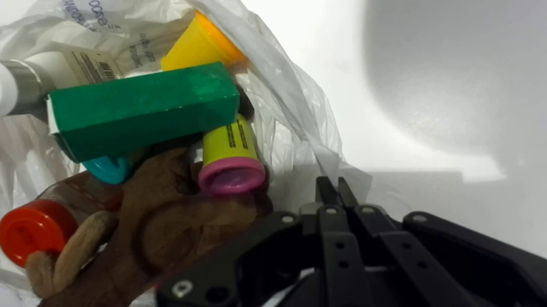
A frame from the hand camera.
[INFO] the green block at pixel column 145, row 109 width: 4.4 cm.
[INFO] distance camera to the yellow-orange tub at pixel column 201, row 45: 22.4 cm.
